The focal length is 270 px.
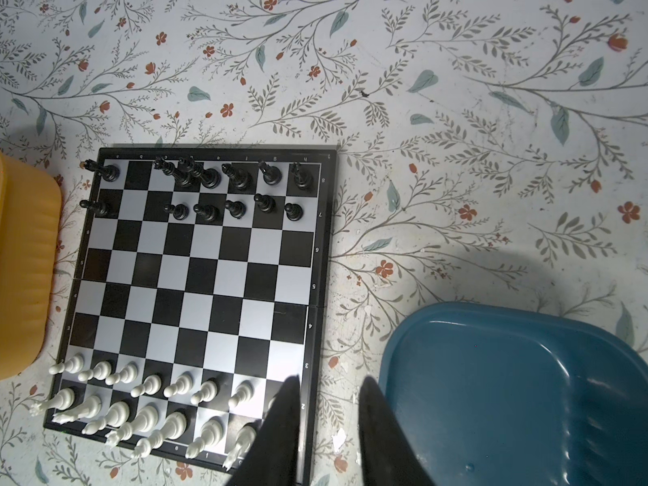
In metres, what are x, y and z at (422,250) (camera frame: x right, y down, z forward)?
(0.093, 0.007, 0.253)

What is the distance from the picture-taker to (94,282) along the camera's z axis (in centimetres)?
30.0

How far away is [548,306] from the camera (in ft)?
0.75

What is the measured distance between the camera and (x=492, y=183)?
248 millimetres

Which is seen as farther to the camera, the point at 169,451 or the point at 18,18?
the point at 18,18

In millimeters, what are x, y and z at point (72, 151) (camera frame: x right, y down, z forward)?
(-319, -109, 351)

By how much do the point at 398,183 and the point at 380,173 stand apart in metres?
0.02

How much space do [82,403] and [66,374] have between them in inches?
1.72

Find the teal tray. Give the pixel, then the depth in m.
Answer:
[523, 400], 0.220 m

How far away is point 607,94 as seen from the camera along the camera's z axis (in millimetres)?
238

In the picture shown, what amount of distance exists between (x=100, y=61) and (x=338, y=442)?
0.51 metres

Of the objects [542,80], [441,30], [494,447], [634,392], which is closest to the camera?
[634,392]

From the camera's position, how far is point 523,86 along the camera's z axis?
0.831 ft

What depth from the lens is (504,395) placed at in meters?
0.22

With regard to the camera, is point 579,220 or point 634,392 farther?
point 579,220

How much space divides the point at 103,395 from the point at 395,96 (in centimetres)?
41.0

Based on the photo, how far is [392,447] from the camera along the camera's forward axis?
0.207 ft

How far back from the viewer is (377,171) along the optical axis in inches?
10.69
